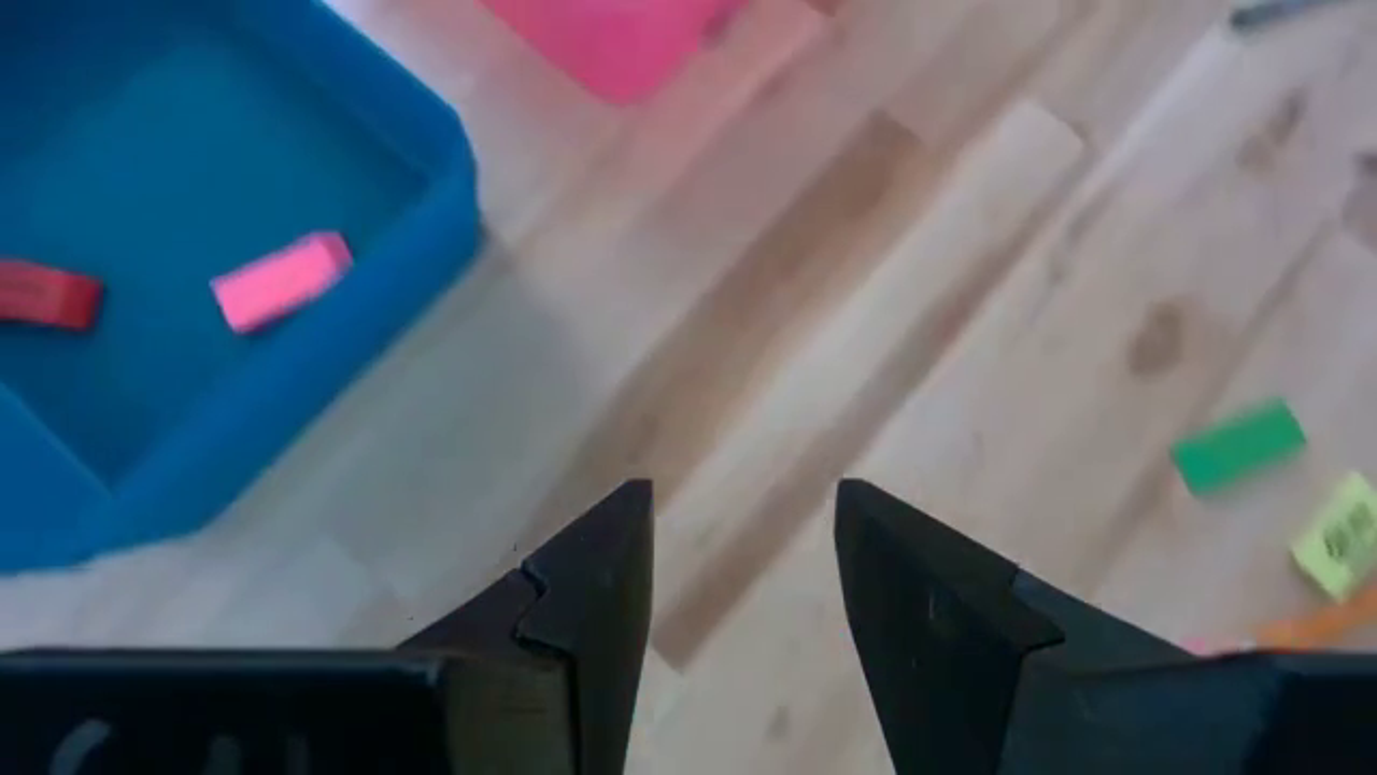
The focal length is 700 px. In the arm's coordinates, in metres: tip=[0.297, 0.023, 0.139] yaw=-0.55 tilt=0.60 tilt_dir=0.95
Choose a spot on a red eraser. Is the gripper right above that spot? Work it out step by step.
Red eraser: pixel (50, 298)
Going straight down, the gripper lands at: (703, 546)
Gap right in the image ≈ -0.243 m
Gap up in the image ≈ 0.089 m
Image right, in the arm's axes = (cos(yaw), sin(yaw)) = (cos(-0.55), sin(-0.55)) = (0.853, -0.523)
Image up, in the arm's axes = (-sin(yaw), cos(yaw)) = (0.523, 0.853)
Move = gap right × image right + gap up × image up = -0.243 × (0.853, -0.523) + 0.089 × (0.523, 0.853) = (-0.161, 0.203) m
Target = tip + move = (0.297, 0.023) + (-0.161, 0.203) = (0.136, 0.226) m
Distance to move = √((-0.161)² + 0.203²) = 0.259 m
Lined up (within 0.02 m)? 0.259 ≥ 0.02, so no
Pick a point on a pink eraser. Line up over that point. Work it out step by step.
Pink eraser: pixel (274, 283)
Going straight down, the gripper lands at: (703, 546)
Gap right in the image ≈ -0.162 m
Gap up in the image ≈ 0.096 m
Image right, in the arm's axes = (cos(yaw), sin(yaw)) = (cos(-0.55), sin(-0.55)) = (0.853, -0.523)
Image up, in the arm's axes = (-sin(yaw), cos(yaw)) = (0.523, 0.853)
Move = gap right × image right + gap up × image up = -0.162 × (0.853, -0.523) + 0.096 × (0.523, 0.853) = (-0.088, 0.167) m
Target = tip + move = (0.297, 0.023) + (-0.088, 0.167) = (0.209, 0.190) m
Distance to move = √((-0.088)² + 0.167²) = 0.189 m
Already lined up (within 0.02 m)? 0.189 ≥ 0.02, so no
